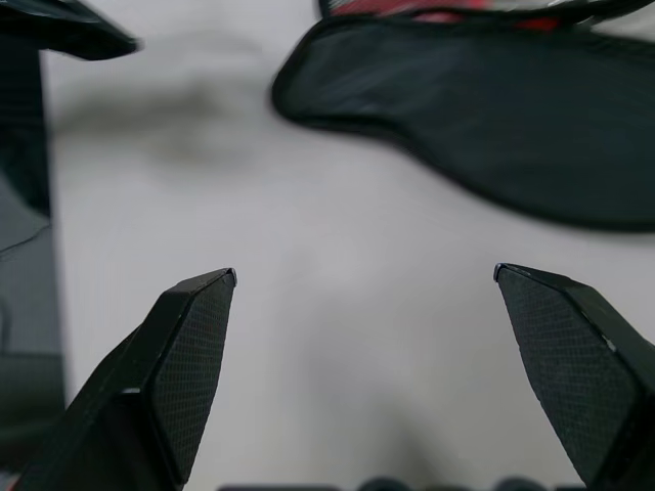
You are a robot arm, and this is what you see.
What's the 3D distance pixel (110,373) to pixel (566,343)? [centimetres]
7.8
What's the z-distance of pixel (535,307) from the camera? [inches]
3.4
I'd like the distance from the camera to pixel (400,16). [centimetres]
29.3
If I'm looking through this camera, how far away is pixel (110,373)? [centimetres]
6.0
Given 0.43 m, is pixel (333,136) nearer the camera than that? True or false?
True
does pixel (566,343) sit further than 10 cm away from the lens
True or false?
False
